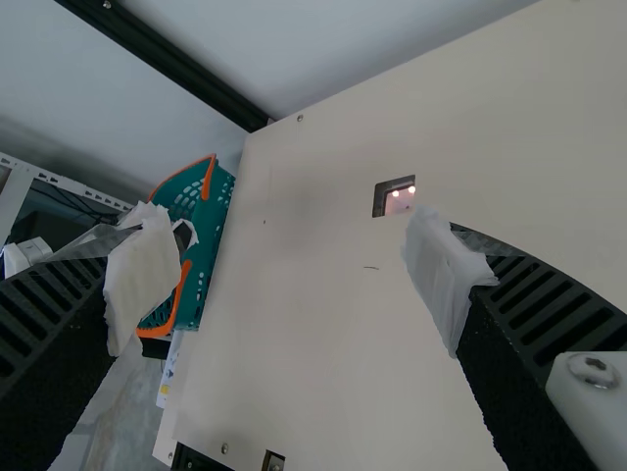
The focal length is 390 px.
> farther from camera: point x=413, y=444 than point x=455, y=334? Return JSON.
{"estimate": true}
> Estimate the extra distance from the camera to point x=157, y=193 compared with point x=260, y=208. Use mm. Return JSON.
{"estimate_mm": 239}
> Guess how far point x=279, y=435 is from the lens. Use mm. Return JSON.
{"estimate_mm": 499}
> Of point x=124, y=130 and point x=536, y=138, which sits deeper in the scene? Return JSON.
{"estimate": "point x=124, y=130"}
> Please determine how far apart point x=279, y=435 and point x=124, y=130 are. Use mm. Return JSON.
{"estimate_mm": 831}
